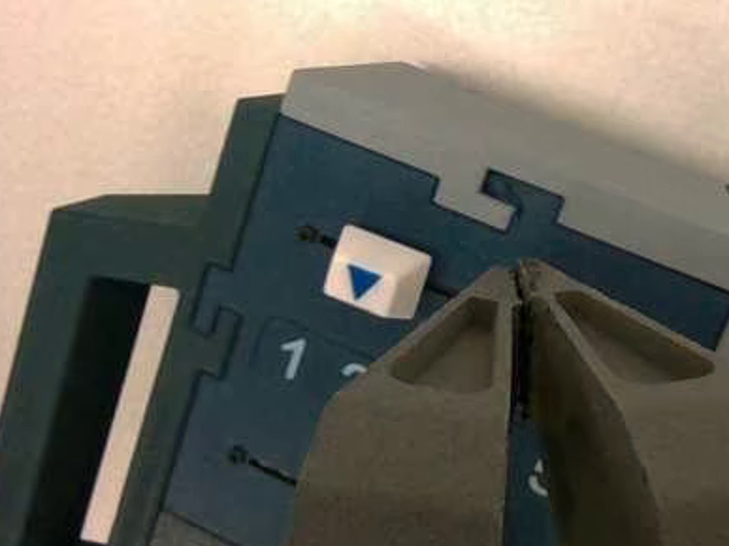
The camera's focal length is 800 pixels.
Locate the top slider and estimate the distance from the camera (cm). (x=379, y=273), 15.8 cm
